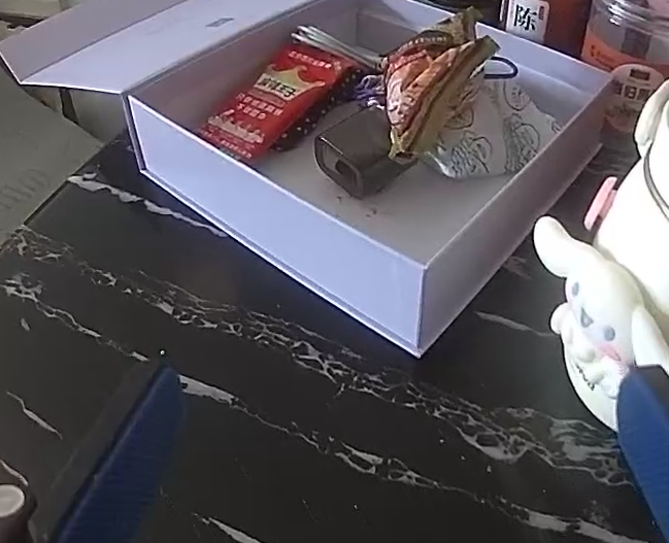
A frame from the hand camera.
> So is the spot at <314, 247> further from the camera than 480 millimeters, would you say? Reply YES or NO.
NO
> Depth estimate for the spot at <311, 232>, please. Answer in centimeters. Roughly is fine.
31
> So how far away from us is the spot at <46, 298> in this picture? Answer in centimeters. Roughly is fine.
34
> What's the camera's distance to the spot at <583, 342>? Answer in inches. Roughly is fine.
9
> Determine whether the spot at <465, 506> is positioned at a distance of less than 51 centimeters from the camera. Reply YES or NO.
YES
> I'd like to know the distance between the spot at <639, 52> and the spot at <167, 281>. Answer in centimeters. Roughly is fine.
33
